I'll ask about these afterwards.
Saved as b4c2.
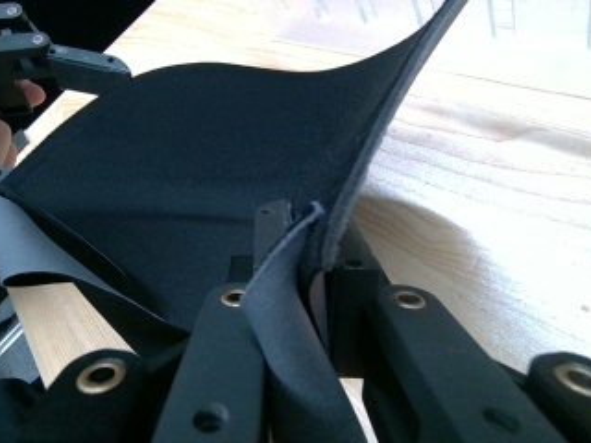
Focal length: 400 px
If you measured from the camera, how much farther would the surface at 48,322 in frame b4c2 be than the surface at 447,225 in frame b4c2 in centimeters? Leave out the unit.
7.4
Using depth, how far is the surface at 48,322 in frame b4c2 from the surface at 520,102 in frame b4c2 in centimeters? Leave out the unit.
31.6
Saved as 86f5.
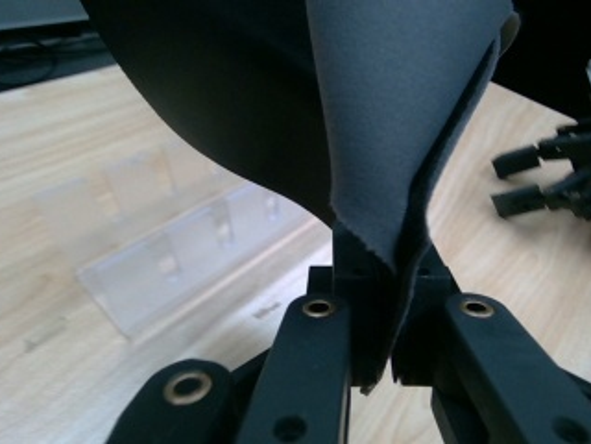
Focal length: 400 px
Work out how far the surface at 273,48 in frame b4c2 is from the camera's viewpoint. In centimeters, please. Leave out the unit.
32.6
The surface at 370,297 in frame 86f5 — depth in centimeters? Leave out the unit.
8.4
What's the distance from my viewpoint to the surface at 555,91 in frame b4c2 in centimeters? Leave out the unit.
20.5
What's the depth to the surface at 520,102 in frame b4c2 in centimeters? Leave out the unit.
21.0
